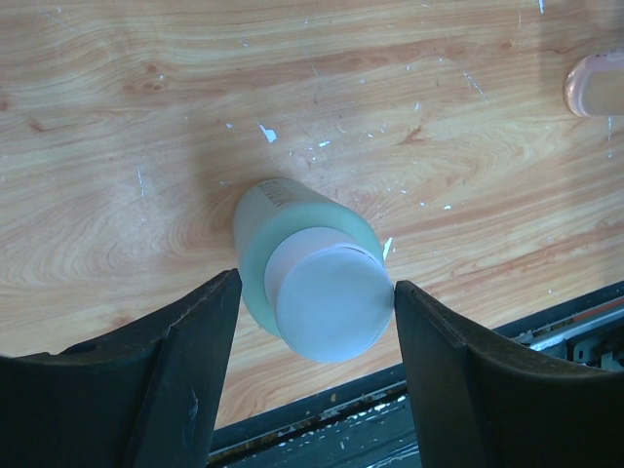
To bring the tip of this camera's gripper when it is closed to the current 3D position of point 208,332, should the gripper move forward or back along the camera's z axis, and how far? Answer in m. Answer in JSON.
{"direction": "back", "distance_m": 0.039}

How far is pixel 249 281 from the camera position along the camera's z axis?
166 mm

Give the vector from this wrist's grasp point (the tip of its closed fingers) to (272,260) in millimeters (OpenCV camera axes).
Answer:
(-17, -9, 1)

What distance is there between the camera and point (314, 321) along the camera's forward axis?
0.137 metres

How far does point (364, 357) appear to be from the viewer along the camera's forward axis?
1.128ft

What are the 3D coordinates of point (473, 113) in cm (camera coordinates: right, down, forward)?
(13.0, -10.4, 31.7)

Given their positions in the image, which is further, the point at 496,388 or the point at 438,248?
the point at 438,248

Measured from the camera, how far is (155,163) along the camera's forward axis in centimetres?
25.5

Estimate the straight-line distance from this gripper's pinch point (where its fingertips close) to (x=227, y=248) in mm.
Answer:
150

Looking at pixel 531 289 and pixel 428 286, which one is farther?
pixel 531 289

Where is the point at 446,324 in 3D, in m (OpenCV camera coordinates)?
(0.032, 0.022, 0.096)

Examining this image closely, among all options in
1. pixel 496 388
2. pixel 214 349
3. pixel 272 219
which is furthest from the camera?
pixel 272 219

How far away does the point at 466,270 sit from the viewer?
0.354 metres

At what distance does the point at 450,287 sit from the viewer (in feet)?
1.159

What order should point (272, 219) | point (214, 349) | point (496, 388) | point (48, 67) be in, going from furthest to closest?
point (48, 67) → point (272, 219) → point (214, 349) → point (496, 388)

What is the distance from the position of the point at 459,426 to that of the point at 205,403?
0.230 ft

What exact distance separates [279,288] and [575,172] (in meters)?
0.360

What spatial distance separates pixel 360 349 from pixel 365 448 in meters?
0.278

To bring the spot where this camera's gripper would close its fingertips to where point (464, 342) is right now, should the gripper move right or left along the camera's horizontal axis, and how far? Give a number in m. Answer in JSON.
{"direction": "right", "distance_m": 0.033}

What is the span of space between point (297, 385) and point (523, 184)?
10.77 inches

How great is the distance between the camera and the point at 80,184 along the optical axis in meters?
0.245

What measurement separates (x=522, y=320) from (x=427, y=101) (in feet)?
0.824

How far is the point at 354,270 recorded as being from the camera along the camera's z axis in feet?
0.450

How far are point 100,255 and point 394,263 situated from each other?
226mm

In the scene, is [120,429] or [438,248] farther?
[438,248]

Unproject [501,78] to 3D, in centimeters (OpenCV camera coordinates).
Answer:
(15.4, -13.4, 31.7)

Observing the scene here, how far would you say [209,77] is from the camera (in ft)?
0.827
